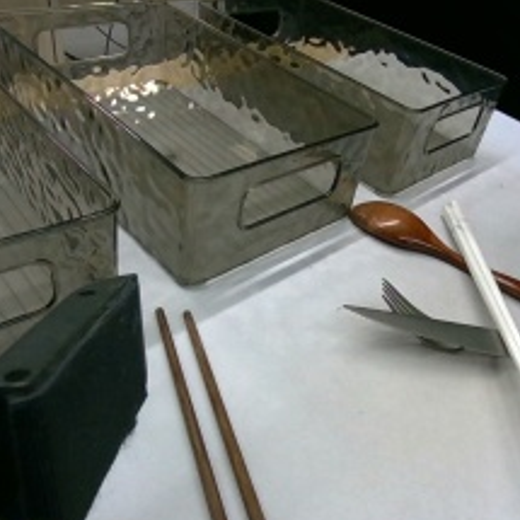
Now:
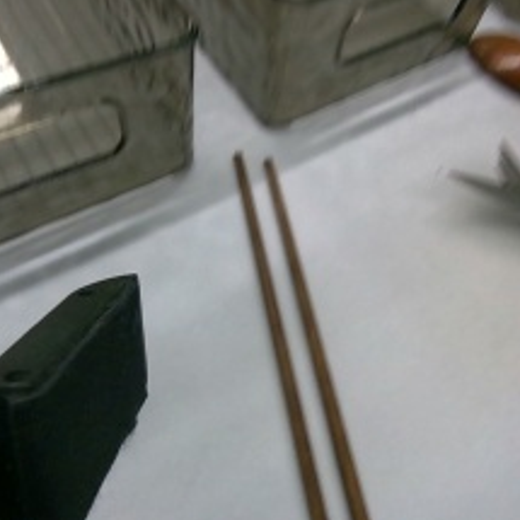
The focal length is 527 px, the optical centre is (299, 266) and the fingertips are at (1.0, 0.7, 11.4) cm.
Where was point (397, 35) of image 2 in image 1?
[289, 205]
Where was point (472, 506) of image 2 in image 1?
out of view
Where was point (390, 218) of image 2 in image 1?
[299, 351]
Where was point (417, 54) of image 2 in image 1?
[307, 220]
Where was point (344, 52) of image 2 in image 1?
[244, 219]
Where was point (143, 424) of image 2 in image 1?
out of view
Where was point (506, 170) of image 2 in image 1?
[390, 301]
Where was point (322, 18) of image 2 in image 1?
[222, 192]
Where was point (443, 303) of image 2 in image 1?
[355, 419]
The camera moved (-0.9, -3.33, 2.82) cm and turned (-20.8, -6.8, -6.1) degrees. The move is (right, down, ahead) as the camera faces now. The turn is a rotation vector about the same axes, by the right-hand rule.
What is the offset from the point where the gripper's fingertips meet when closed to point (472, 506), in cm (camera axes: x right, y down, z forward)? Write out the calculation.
Same point in image 1: out of view, so can't triangulate
Depth ≈ 20.2 cm
Right of the camera = (x − centre x) × depth / focal length = (472 − 299) × 20.2 / 527 = 6.6 cm
Down from the camera = (y − centre y) × depth / focal length = (506 − 266) × 20.2 / 527 = 9.2 cm
Offset = (right, down, depth) − fingertips = (6.6, 9.2, 20.2) − (1.0, 0.7, 11.4) = (5.6, 8.5, 8.8) cm
If I closed now, would that point be between the fingertips? no
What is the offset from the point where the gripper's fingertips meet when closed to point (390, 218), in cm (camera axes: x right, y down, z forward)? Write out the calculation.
Same point in image 1: (299, 351)
Lens distortion: small
Without the rotation = (299, 351) rotated by (20.8, 6.8, 6.1) degrees = (364, 160)
Parallax in y = 160 − 218 = -58 px
Pixels from centre = 160 − 266 = -106 px
Depth = (focal length × move down − pixels from centre × move ahead) / parallax = (527 × (-3.33) − (-106) × 2.82) / (-58) = (-1754.91 − (-298.92)) / (-58) = -1455.99 / (-58) = 25.1 cm
Right of the camera = (x − centre x) × depth / focal length = (390 − 299) × 25.1 / 527 = 4.3 cm
Down from the camera = (y − centre y) × depth / focal length = (218 − 266) × 25.1 / 527 = -2.3 cm
Offset = (right, down, depth) − fingertips = (4.3, -2.3, 25.1) − (1.0, 0.7, 11.4) = (3.3, -3.0, 13.7) cm
If I closed now, would that point be between the fingertips? no
